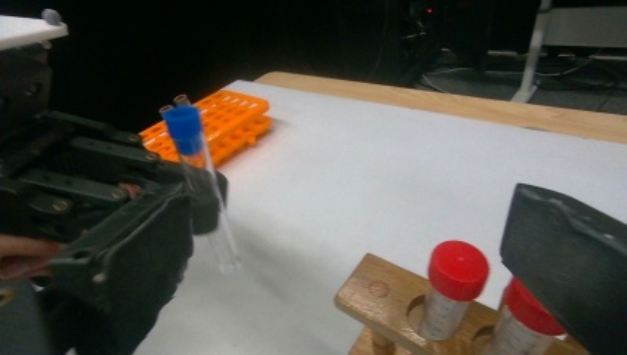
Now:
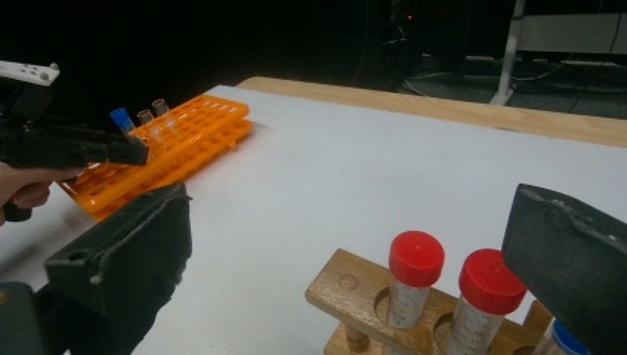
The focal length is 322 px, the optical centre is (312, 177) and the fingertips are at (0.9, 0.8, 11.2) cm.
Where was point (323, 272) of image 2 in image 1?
[352, 278]
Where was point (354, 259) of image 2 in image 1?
[384, 264]
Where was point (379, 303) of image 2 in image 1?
[411, 312]
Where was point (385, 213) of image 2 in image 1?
[409, 215]
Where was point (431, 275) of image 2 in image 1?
[474, 289]
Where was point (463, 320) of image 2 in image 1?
[507, 336]
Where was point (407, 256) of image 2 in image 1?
[449, 268]
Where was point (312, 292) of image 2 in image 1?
[342, 297]
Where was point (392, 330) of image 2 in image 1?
[426, 341]
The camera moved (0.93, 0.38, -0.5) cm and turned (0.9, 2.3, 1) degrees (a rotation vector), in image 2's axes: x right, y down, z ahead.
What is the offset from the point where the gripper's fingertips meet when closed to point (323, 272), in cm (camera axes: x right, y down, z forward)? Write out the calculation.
Match in image 1: (352, 278)
Lens distortion: small
Without the rotation = (352, 278) rotated by (-0.9, -2.3, -1) degrees = (341, 283)
Parallax in x = 341 − 323 = 18 px
Pixels from centre = 341 − 312 = 29 px
Depth = (focal length × move right − pixels from centre × move ahead) / parallax = (322 × 0.93 − 29 × (-0.5)) / 18 = (299.46 − (-14.5)) / 18 = 313.96 / 18 = 17.4 cm
Right of the camera = (x − centre x) × depth / focal length = (323 − 312) × 17.4 / 322 = 0.6 cm
Down from the camera = (y − centre y) × depth / focal length = (272 − 177) × 17.4 / 322 = 5.1 cm
From the fingertips = (right, down, depth) − fingertips = (0.6, 5.1, 17.4) − (0.9, 0.8, 11.2) = (-0.3, 4.3, 6.2) cm
If I closed now, would that point be between the fingertips? no
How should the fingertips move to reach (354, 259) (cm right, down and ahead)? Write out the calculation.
Match in image 1: (384, 264)
Lens distortion: small
Without the rotation = (384, 264) rotated by (-0.9, -2.3, -1) degrees = (372, 268)
Parallax in x = 372 − 354 = 18 px
Pixels from centre = 372 − 312 = 60 px
Depth = (focal length × move right − pixels from centre × move ahead) / parallax = (322 × 0.93 − 60 × (-0.5)) / 18 = (299.46 − (-30)) / 18 = 329.46 / 18 = 18.3 cm
Right of the camera = (x − centre x) × depth / focal length = (354 − 312) × 18.3 / 322 = 2.4 cm
Down from the camera = (y − centre y) × depth / focal length = (259 − 177) × 18.3 / 322 = 4.7 cm
From the fingertips = (right, down, depth) − fingertips = (2.4, 4.7, 18.3) − (0.9, 0.8, 11.2) = (1.5, 3.9, 7.1) cm
If I closed now, would that point be between the fingertips? no
